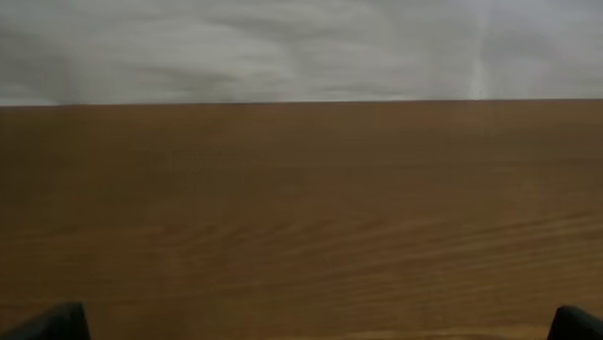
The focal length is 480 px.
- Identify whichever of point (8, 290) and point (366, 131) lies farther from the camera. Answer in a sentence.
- Point (366, 131) sits farther back.
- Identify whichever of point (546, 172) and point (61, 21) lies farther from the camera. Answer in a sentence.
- Point (61, 21) sits farther back.
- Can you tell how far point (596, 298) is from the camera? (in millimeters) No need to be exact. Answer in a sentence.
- That's 338 mm.
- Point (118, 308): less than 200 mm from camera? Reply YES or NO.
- NO
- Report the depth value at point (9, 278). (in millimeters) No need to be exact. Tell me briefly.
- About 363 mm.
